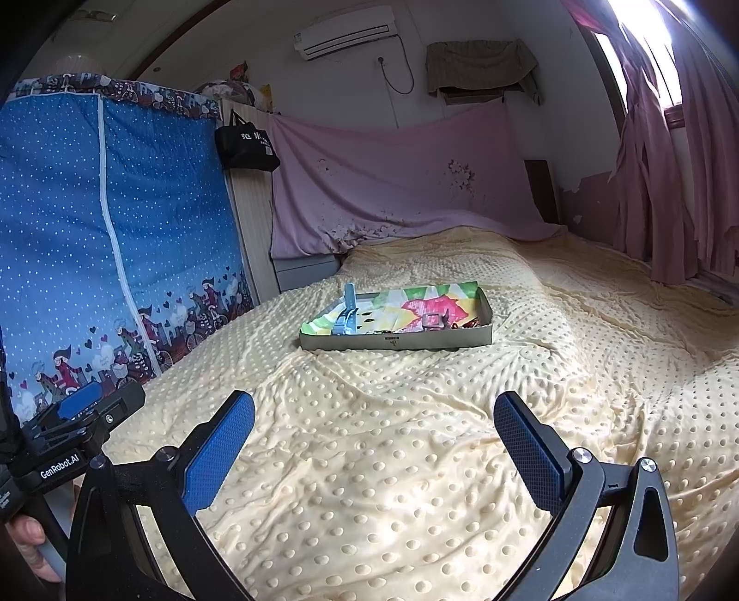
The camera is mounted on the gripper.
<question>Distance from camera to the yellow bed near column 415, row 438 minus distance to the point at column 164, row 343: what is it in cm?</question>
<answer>approx. -58.6cm</answer>
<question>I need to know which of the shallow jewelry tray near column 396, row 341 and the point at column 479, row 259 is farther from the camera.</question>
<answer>the point at column 479, row 259</answer>
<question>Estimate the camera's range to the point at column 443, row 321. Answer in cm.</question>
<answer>approx. 55.2cm</answer>
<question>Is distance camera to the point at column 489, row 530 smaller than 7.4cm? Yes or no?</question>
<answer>no</answer>
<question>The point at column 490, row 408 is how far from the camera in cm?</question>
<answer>approx. 28.5cm</answer>
